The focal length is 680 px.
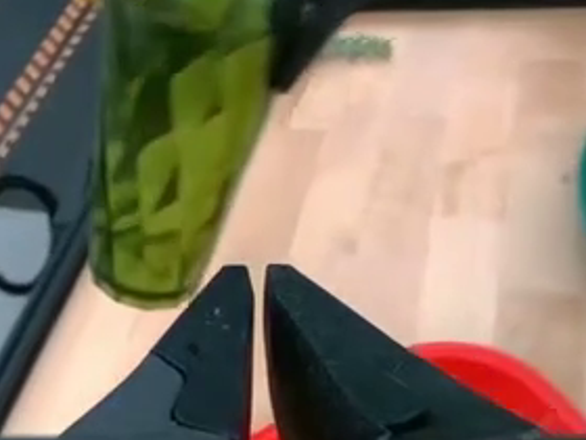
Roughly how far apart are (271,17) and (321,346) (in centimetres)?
22.0

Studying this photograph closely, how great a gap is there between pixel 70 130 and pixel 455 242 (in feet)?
5.280

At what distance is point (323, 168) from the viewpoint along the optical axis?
536 mm

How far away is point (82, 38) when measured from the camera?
2.144 meters

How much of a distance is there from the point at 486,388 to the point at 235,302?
341 mm

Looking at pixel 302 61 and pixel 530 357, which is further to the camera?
pixel 530 357

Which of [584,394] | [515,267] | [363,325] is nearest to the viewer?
[363,325]

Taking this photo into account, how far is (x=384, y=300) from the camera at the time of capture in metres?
0.457

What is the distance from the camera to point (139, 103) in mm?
256

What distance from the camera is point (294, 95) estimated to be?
59.3 centimetres

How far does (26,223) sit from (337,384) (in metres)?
1.756

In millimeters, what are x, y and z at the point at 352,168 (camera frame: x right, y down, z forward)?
(43, -40, 531)

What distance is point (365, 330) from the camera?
0.084 m

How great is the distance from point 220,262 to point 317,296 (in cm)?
40.8

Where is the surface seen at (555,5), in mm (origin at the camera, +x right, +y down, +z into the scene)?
(218, -182, 599)

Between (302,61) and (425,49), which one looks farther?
(425,49)

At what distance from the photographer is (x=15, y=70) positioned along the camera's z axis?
2113 mm

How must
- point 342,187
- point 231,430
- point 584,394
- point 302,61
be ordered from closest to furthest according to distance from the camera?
point 231,430, point 302,61, point 584,394, point 342,187

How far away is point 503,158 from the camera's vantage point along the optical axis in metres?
0.512

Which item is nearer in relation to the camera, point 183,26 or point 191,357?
point 191,357

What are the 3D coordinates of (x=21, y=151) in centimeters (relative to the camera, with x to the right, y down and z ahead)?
(-78.3, -19.5, 186.1)

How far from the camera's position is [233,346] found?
0.077 metres

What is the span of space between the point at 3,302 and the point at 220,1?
59.24 inches
